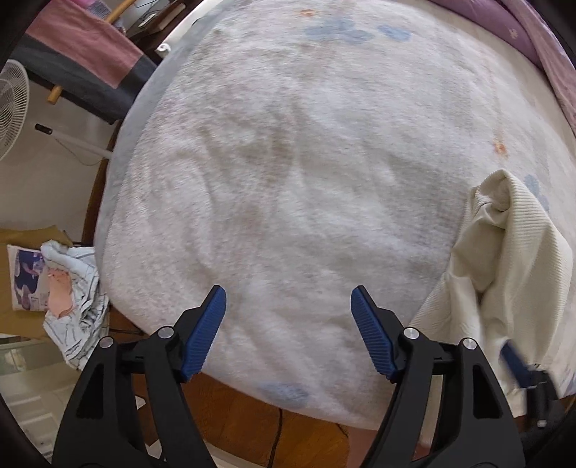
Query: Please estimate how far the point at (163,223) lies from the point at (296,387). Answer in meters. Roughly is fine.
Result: 0.27 metres
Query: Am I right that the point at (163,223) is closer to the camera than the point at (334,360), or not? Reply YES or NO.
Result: NO
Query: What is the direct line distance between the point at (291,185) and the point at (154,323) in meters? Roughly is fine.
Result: 0.26 metres
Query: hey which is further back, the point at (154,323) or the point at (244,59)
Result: the point at (244,59)
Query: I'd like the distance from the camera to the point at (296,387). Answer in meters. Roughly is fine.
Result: 0.21 metres
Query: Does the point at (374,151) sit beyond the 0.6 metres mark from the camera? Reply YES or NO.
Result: NO
